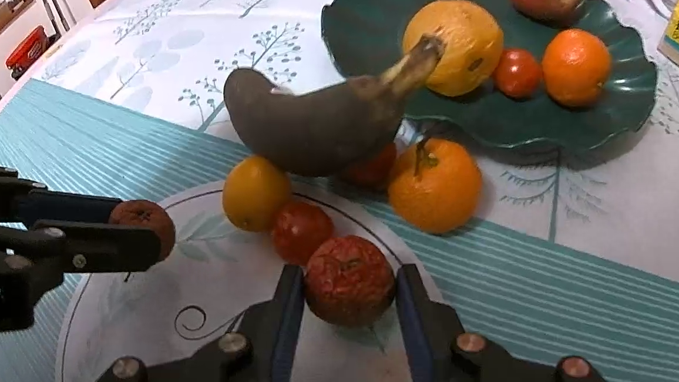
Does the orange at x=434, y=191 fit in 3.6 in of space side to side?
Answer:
Yes.
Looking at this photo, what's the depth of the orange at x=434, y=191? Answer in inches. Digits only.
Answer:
5.4
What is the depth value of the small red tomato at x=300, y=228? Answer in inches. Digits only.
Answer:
5.6
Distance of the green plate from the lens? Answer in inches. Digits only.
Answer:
9.8
